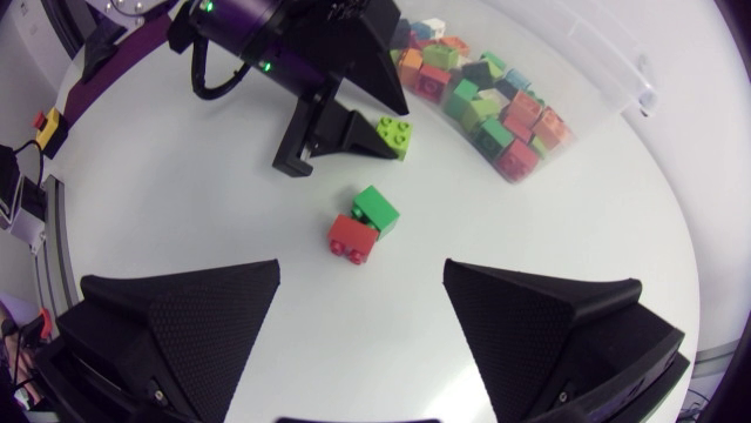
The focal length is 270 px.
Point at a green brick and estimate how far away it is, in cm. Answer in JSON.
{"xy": [376, 210], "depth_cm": 19.2}
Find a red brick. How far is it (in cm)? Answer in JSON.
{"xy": [351, 239], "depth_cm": 18.3}
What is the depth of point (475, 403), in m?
0.159
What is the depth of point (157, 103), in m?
0.271
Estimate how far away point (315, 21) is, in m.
0.129
